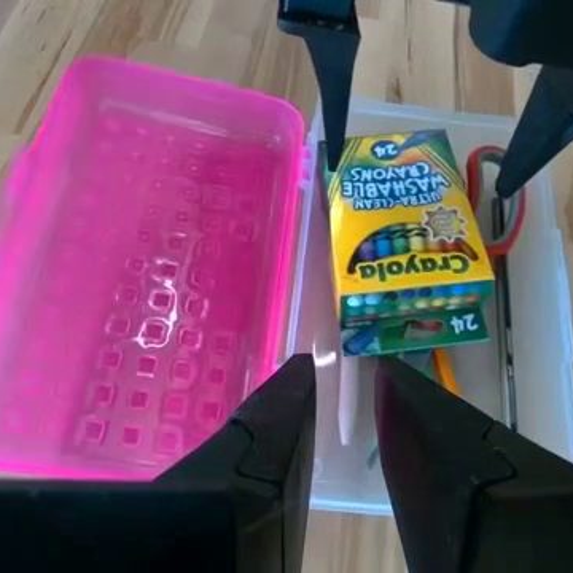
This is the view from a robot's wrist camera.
[request] Sorting the pale wooden stick at (344, 408) and the pink lid at (112, 287) by pixel row counted from the top, largest first, which ends up first in the list: the pink lid at (112, 287) or the pale wooden stick at (344, 408)?
[reply] the pale wooden stick
[request] If a detector's box for the pale wooden stick at (344, 408) landed squarely on the pink lid at (112, 287), is the box displaced to the right or left of where it belongs?
[reply] left
[request] If the picture were rotated 90 degrees to the right, would the pink lid at (112, 287) sit above or below the pale wooden stick at (344, 408)?
[reply] above
